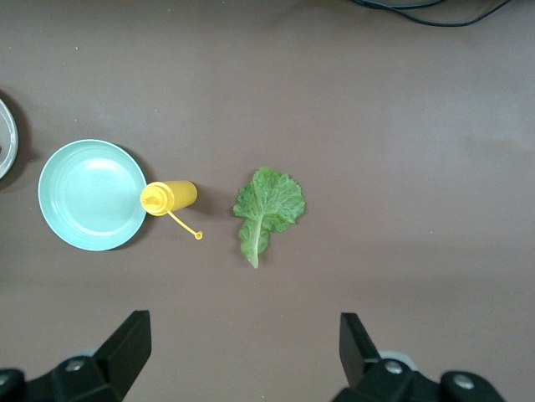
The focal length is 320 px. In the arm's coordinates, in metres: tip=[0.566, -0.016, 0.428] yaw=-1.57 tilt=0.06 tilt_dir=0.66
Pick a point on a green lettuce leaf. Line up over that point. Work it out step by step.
Green lettuce leaf: pixel (270, 203)
Where the gripper would land: (269, 219)
Error right in the picture ≈ 0.002 m
Error up in the picture ≈ 0.029 m
Picture right, in the arm's axes = (cos(yaw), sin(yaw)) = (cos(-1.57), sin(-1.57)) = (0.001, -1.000)
Picture up, in the arm's axes = (-sin(yaw), cos(yaw)) = (1.000, 0.001)
Move = error right · picture right + error up · picture up = 0.002 · (0.001, -1.000) + 0.029 · (1.000, 0.001) = (0.029, -0.002) m
Goal = tip + move = (0.566, -0.016) + (0.029, -0.002) = (0.595, -0.018) m
Length of the move = √(0.029² + (-0.002)²) = 0.029 m
Lined up to begin with (within 0.02 m)? 0.029 ≥ 0.02, so no
